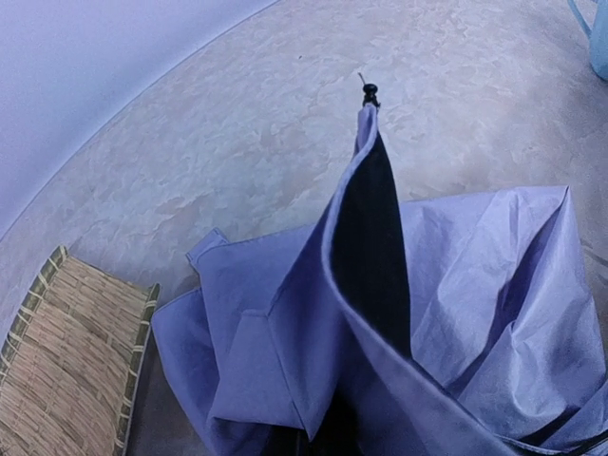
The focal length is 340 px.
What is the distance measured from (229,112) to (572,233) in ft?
0.987

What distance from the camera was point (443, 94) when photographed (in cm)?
25.6

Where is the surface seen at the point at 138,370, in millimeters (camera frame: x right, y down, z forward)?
(-95, 80, 163)

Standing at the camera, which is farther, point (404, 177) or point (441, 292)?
point (404, 177)

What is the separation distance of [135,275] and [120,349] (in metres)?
0.069

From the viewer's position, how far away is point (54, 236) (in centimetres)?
28.3

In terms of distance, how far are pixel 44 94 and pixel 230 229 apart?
1.044 feet

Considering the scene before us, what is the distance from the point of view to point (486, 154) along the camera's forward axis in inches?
8.63

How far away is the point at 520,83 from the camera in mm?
247

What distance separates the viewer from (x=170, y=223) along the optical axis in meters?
0.251

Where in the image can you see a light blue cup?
(599, 43)

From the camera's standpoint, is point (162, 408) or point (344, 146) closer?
point (162, 408)

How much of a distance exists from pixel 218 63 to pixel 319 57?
125 mm

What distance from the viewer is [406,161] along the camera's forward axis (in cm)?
23.1

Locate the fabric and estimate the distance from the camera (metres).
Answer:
[475, 286], 0.170 metres

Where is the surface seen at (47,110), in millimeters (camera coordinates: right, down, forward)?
(-322, -147, 314)

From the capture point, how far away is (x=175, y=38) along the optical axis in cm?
38.5

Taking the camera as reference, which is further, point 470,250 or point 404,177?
point 404,177

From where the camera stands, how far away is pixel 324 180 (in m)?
0.238
